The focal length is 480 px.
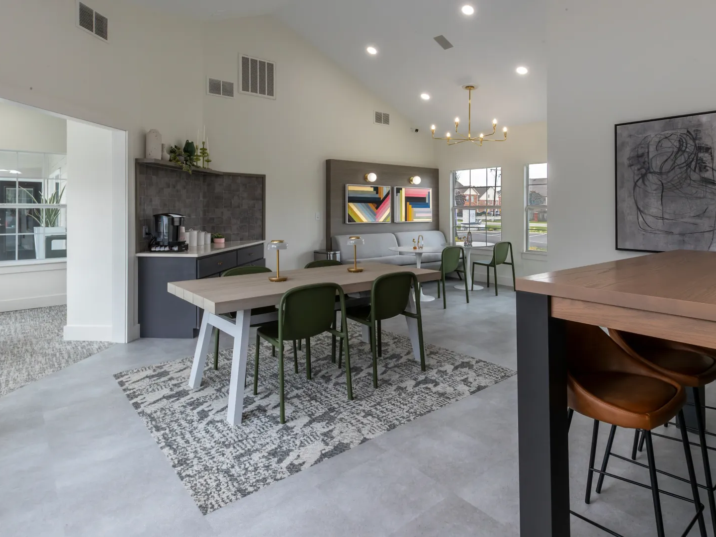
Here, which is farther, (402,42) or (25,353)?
(402,42)

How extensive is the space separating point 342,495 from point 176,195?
4235 mm

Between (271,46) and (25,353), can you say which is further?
(271,46)

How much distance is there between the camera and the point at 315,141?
719 centimetres

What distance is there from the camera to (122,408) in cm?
299

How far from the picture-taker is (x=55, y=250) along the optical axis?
21.2 feet

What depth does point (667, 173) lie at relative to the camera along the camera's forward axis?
345cm

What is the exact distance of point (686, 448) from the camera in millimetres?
1458

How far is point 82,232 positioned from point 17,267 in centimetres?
215

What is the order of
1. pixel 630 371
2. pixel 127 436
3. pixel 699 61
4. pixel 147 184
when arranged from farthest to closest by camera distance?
pixel 147 184, pixel 699 61, pixel 127 436, pixel 630 371

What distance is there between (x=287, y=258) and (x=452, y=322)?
9.46 ft

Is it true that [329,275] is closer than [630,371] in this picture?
No

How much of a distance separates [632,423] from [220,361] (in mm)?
3204

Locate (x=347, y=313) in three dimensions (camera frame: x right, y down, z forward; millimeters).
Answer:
(-72, 349, 3672)

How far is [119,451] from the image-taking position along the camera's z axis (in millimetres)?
2462

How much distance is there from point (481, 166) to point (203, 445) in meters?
6.60

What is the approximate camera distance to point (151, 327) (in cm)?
465

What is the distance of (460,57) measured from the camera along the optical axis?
598 centimetres

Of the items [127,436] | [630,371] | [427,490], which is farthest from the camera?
[127,436]

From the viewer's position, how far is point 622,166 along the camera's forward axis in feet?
12.0

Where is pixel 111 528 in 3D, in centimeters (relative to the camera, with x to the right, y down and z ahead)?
(-93, 99, 186)

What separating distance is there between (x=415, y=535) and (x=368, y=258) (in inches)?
228

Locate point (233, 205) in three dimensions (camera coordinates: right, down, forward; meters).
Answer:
(-1.63, -0.84, 6.36)
